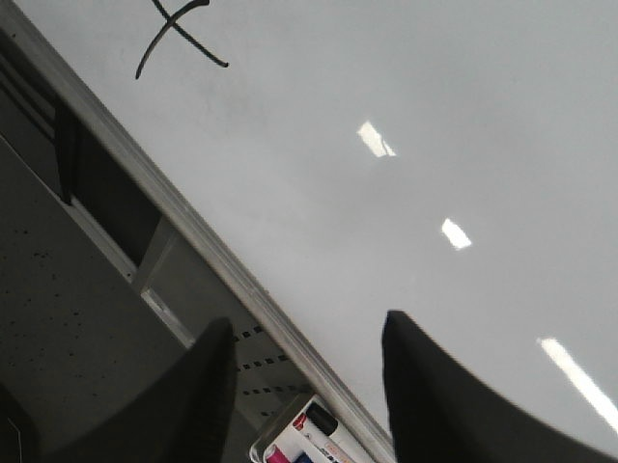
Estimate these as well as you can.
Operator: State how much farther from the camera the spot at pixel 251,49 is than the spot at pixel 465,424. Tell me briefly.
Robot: About 22.4 cm.
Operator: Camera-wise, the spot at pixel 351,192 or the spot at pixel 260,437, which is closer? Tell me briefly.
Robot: That's the spot at pixel 351,192.
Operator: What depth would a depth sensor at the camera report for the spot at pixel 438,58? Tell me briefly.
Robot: The camera is 26.8 cm from the spot at pixel 438,58.
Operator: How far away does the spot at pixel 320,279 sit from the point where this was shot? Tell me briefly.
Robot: Close to 31.6 cm.
